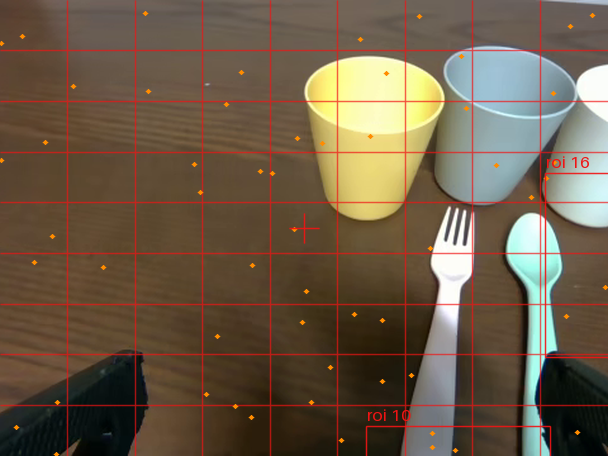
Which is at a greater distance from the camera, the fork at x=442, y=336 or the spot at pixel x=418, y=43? The spot at pixel x=418, y=43
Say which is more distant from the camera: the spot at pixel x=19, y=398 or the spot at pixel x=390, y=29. The spot at pixel x=390, y=29
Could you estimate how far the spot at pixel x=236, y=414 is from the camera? 8.0in
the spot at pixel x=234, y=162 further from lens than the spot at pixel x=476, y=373 Yes
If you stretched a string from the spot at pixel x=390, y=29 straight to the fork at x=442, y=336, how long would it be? 14.4in
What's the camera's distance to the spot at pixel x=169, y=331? 9.2in
